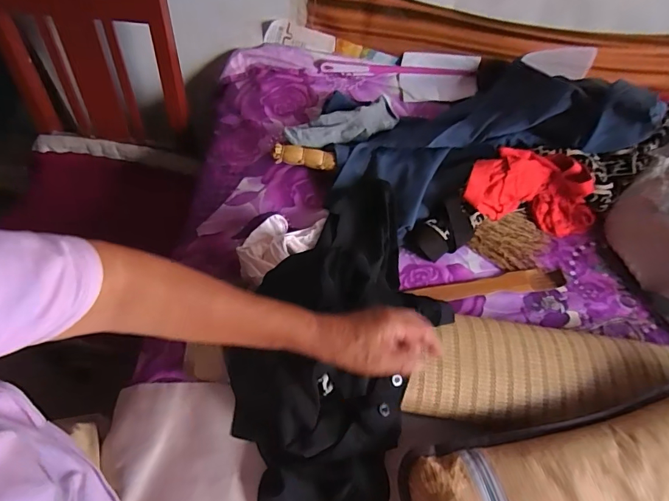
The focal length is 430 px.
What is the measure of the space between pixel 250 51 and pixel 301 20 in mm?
120

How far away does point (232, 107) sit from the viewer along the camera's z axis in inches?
32.31

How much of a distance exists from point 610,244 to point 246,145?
644mm

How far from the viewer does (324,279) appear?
474 millimetres

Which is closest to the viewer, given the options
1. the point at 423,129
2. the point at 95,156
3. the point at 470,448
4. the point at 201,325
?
the point at 201,325

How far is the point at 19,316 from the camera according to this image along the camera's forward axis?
0.755ft

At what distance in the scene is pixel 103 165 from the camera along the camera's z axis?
3.046 feet

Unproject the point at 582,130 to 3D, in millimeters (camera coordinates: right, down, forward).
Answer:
(395, -193, 729)

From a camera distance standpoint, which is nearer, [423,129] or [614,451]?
[614,451]

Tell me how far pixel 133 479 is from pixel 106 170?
70.5cm

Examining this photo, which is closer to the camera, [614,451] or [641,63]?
[614,451]

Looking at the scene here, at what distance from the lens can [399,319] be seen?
1.353 ft

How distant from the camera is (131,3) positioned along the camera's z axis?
68.4 cm

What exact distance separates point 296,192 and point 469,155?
30.4cm

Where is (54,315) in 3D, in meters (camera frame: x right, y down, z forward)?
(-0.184, 0.043, 0.264)

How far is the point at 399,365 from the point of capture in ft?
1.322

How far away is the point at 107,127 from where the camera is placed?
947 mm

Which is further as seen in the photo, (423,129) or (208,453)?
(423,129)

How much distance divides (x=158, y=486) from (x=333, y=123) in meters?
0.601

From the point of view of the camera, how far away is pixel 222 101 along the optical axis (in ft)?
2.869

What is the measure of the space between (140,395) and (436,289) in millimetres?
444

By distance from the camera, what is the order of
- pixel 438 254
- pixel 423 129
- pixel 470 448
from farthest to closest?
pixel 423 129 → pixel 438 254 → pixel 470 448

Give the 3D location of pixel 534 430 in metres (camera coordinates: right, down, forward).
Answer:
(0.223, 0.203, 0.504)
